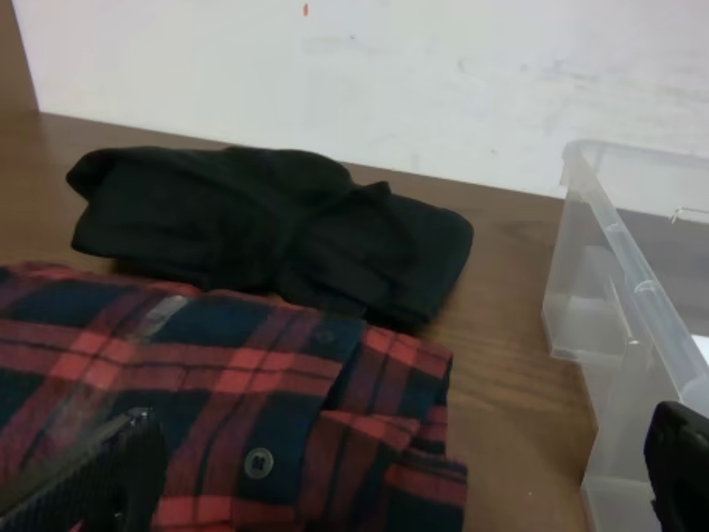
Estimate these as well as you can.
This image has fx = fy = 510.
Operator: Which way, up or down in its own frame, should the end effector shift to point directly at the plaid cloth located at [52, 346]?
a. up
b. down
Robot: b
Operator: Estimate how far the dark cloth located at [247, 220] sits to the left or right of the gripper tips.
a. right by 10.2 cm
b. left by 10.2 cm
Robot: b
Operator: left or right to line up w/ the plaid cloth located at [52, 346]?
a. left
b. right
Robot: a
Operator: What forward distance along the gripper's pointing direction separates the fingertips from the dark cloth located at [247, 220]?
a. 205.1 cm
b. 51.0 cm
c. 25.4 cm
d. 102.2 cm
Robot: c
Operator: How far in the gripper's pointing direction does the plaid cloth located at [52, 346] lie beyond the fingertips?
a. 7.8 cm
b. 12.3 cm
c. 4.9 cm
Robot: b
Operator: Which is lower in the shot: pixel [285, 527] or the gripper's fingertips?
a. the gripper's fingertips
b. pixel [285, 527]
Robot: b
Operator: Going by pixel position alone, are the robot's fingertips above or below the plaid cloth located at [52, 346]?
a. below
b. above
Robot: a
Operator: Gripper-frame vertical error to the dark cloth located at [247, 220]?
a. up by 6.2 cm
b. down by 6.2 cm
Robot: b
